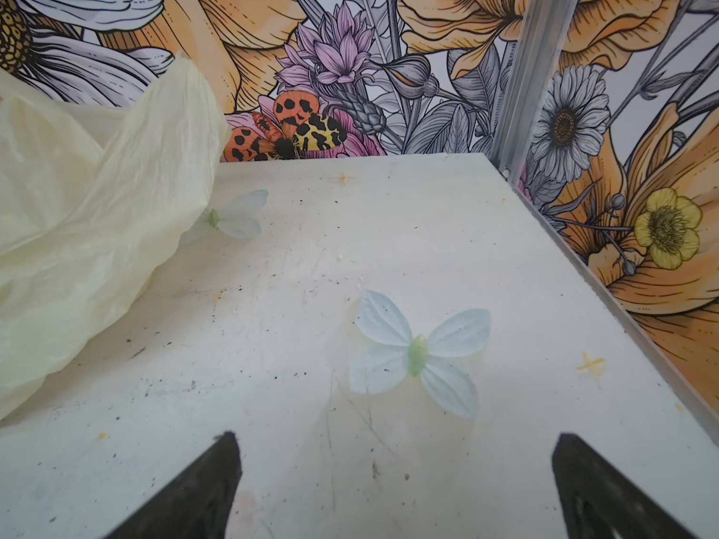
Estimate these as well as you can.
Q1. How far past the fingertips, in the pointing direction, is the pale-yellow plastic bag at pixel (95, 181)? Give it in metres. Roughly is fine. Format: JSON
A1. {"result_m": 0.11}

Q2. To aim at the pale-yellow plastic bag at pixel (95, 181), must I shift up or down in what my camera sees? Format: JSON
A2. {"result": "up"}

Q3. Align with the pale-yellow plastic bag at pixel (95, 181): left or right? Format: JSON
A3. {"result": "left"}

